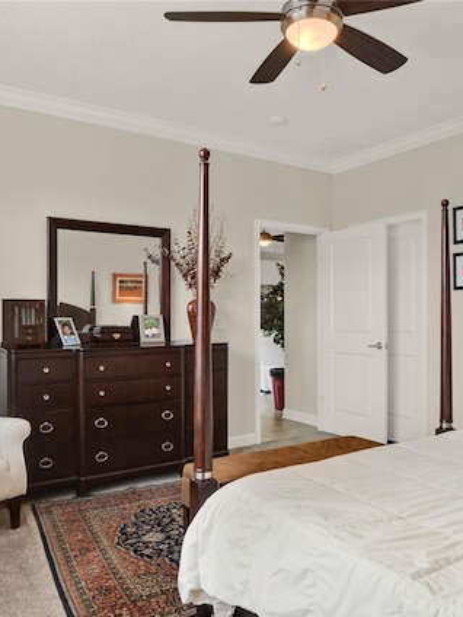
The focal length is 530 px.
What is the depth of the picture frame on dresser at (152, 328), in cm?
411.7
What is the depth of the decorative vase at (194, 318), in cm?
418.9
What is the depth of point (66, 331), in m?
3.785
